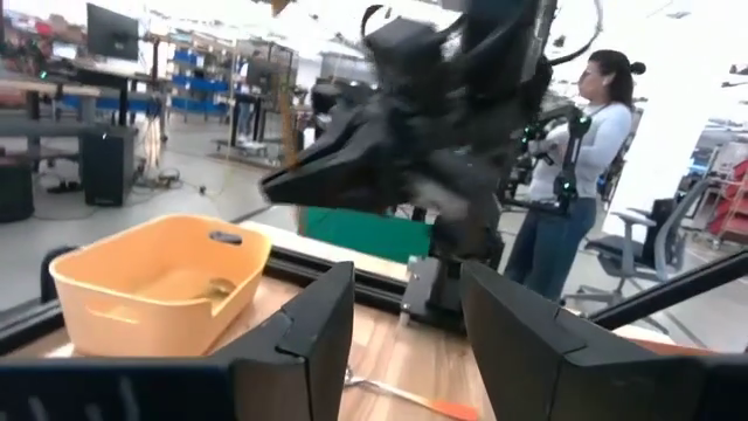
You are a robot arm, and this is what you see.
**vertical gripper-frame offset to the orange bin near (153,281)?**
175 mm down

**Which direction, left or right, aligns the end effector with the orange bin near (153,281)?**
Left

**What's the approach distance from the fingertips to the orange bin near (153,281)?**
~300 mm

